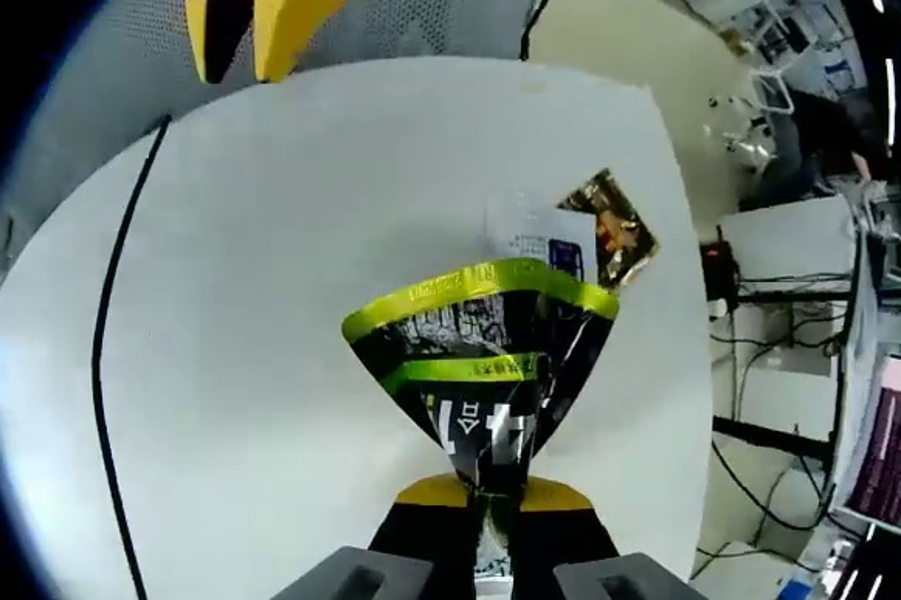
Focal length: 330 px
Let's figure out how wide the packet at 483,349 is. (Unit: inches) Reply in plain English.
I'd say 2.8 inches.
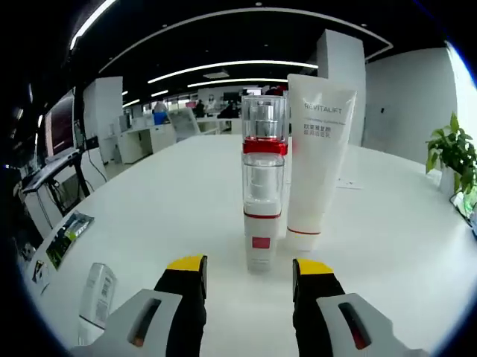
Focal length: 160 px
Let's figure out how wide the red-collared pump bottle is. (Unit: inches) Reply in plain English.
I'd say 1.1 inches.
